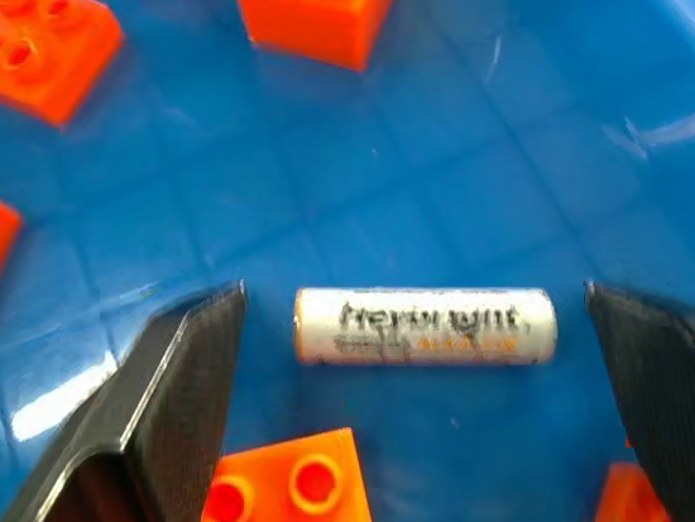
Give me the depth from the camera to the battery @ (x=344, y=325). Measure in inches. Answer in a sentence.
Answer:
In this image, the depth of the battery @ (x=344, y=325) is roughly 3.8 in.
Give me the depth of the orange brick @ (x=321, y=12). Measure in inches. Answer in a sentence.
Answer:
In this image, the depth of the orange brick @ (x=321, y=12) is roughly 4.5 in.
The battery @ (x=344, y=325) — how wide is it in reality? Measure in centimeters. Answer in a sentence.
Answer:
The breadth of the battery @ (x=344, y=325) is about 1.4 cm.
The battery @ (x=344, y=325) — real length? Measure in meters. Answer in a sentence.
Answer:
From one end to the other, the battery @ (x=344, y=325) is roughly 0.050 m.
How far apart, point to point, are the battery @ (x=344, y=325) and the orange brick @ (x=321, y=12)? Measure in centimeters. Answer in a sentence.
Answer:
In the real scene, the battery @ (x=344, y=325) and the orange brick @ (x=321, y=12) are separated by 7.2 cm, point to point.
